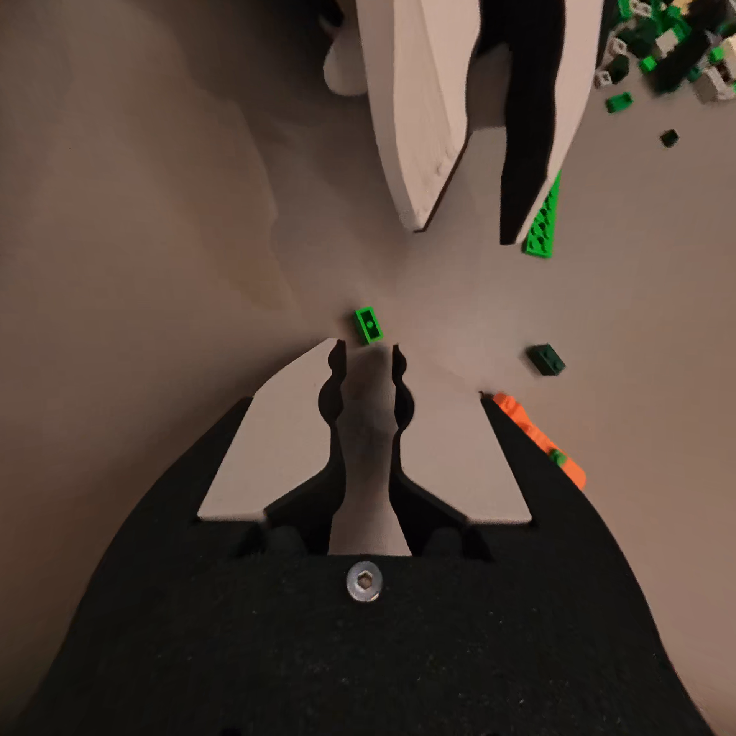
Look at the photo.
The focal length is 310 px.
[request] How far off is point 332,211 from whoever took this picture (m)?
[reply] 0.151 m
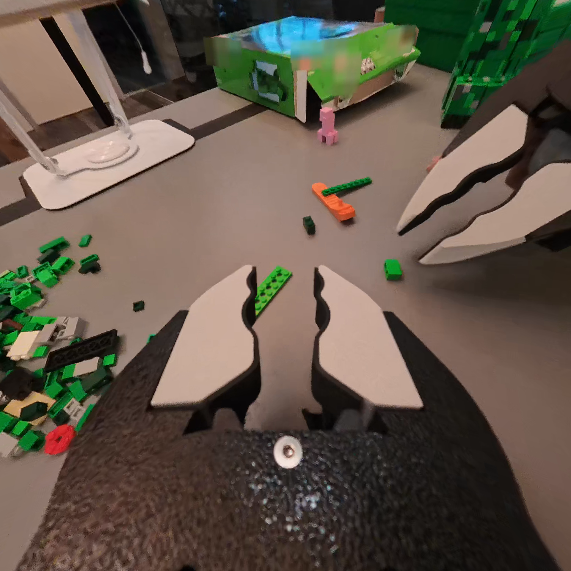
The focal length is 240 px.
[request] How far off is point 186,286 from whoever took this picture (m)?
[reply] 0.216 m
